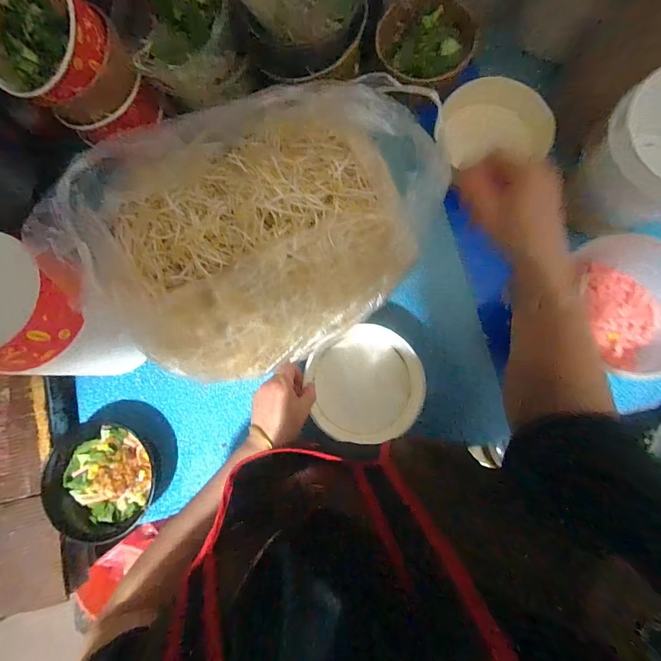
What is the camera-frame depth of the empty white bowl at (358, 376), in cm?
45.2
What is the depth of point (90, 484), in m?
0.482
